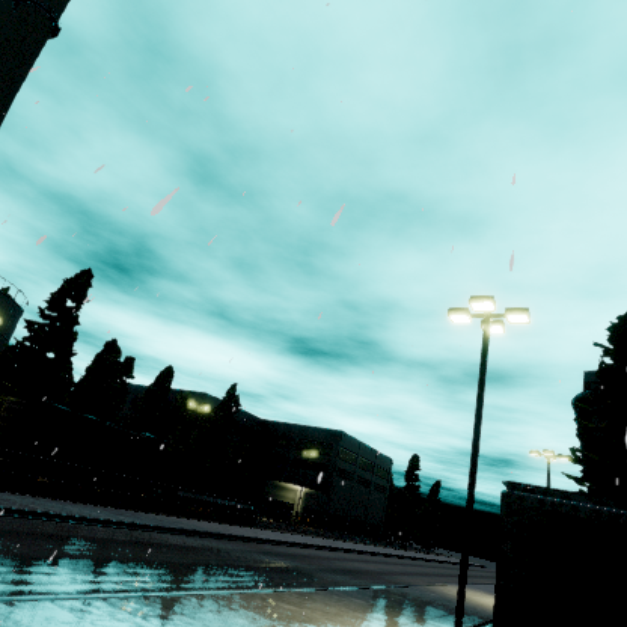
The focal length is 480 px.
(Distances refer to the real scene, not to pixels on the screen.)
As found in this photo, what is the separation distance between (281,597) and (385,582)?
54.0 ft

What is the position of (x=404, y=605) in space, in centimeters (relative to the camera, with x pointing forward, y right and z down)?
(2046, 385, 1242)

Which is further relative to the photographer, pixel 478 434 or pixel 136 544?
pixel 136 544

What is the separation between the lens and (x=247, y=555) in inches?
1031

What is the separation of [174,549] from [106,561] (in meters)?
6.62

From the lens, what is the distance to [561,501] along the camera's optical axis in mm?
4433

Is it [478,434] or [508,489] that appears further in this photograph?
[478,434]

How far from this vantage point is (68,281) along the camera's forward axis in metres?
40.9

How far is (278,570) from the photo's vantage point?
2339 centimetres

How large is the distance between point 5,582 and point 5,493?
54.0 ft

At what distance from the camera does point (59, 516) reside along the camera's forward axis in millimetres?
21852

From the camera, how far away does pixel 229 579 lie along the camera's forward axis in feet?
59.2

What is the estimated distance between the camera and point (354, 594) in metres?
20.0

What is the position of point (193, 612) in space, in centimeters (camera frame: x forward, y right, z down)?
(1131, -282, 707)

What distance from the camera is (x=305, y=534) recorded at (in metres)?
52.6

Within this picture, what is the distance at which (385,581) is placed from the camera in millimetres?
30154

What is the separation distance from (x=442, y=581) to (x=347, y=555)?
8.12 m

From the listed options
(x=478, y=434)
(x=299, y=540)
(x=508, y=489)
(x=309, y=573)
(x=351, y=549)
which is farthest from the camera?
(x=351, y=549)

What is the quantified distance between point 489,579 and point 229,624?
191 ft

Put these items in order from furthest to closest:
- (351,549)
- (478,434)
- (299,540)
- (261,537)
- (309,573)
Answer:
(351,549), (299,540), (261,537), (309,573), (478,434)

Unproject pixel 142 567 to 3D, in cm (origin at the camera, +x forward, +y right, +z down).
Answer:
(1632, -582, 868)

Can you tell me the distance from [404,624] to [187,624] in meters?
9.10

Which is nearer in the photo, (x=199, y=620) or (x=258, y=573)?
(x=199, y=620)
